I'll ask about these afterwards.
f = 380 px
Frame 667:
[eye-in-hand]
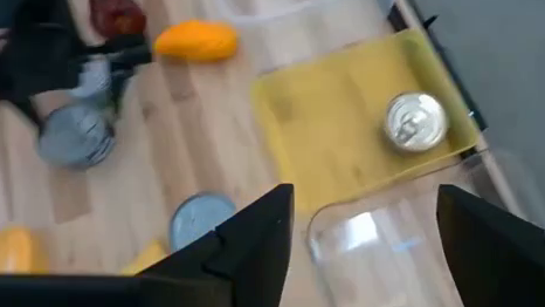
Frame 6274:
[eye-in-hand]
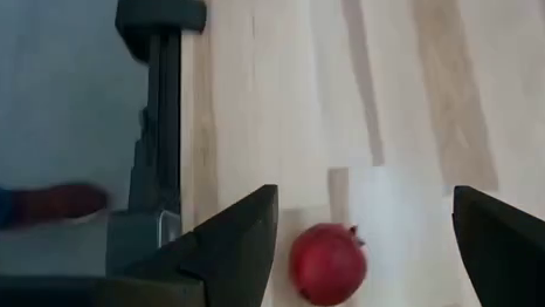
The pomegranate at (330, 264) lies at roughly 21.2 cm from the camera.
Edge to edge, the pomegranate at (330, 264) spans 4.6 cm.
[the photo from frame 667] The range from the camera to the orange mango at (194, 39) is 54.6 cm.
